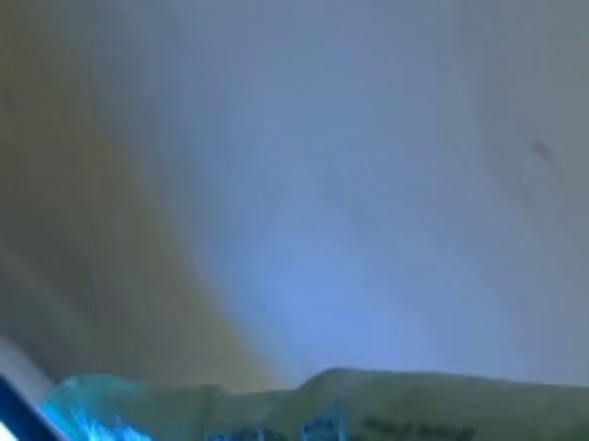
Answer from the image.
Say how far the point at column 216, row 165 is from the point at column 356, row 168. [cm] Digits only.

3.4

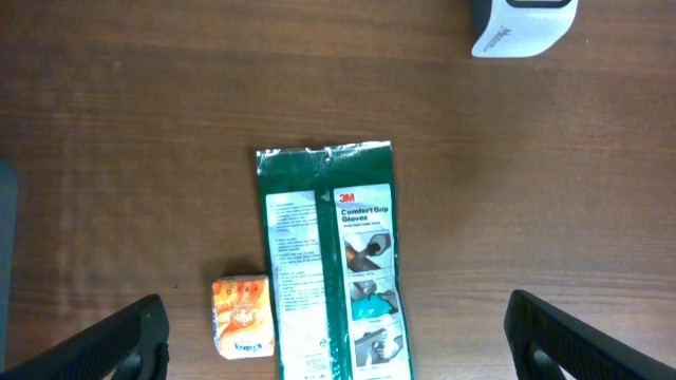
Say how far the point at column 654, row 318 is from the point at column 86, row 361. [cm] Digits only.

54.8

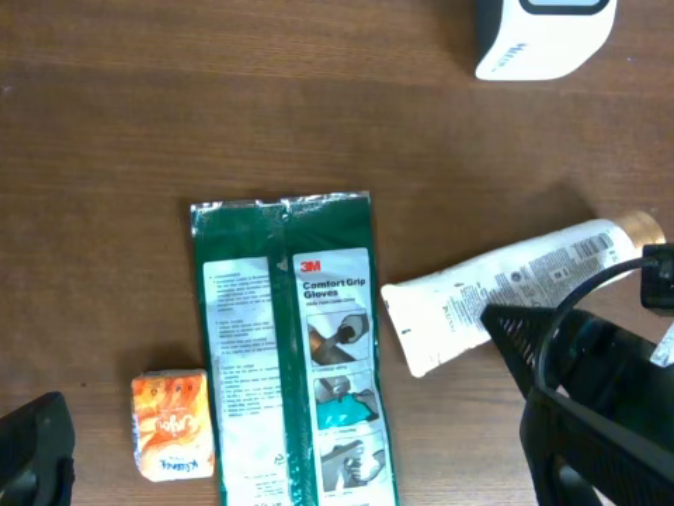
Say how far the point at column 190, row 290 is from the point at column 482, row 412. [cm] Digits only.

26.0

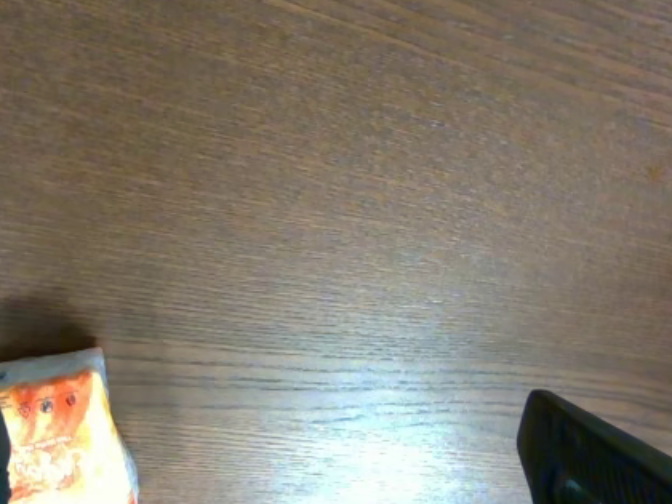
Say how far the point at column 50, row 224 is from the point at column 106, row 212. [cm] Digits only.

2.1

